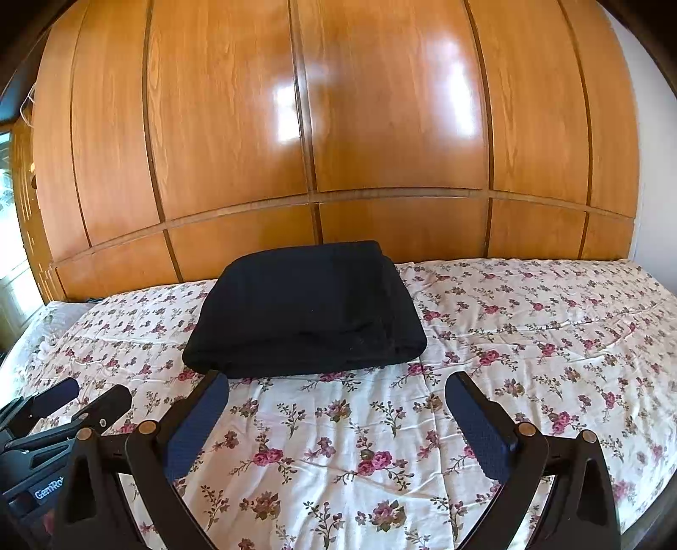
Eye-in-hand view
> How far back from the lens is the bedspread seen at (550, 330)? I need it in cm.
29.8 centimetres
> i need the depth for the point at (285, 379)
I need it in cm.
29.0 centimetres
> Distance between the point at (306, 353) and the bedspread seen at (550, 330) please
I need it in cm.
36.4 centimetres
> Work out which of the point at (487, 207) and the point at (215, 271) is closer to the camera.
the point at (487, 207)
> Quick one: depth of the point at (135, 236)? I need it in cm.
55.3 centimetres
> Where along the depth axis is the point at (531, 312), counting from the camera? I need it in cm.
33.9 centimetres
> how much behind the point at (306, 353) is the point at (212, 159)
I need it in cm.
19.5 centimetres
